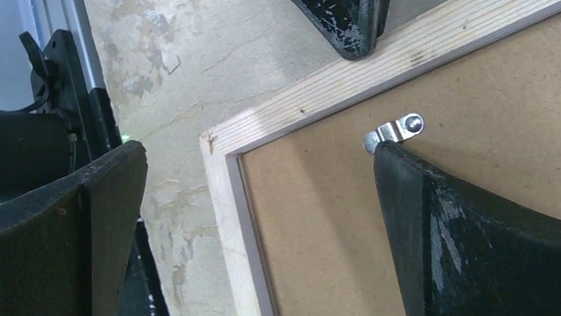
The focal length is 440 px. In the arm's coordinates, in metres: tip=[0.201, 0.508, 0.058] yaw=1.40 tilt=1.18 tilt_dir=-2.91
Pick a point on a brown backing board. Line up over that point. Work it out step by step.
Brown backing board: pixel (548, 110)
Going straight down, the gripper lands at: (317, 150)
Offset right in the picture ≈ 0.081 m
Offset up in the picture ≈ 0.010 m
Picture right, in the arm's axes = (cos(yaw), sin(yaw)) = (cos(1.40), sin(1.40)) = (0.170, 0.985)
Picture up, in the arm's axes = (-sin(yaw), cos(yaw)) = (-0.985, 0.170)
Move = offset right × picture right + offset up × picture up = 0.081 × (0.170, 0.985) + 0.010 × (-0.985, 0.170) = (0.004, 0.081) m
New position = tip + move = (0.201, 0.508) + (0.004, 0.081) = (0.205, 0.589) m
Length of the move = √(0.004² + 0.081²) = 0.081 m
Lined up to begin with (within 0.02 m)? 0.081 ≥ 0.02, so no
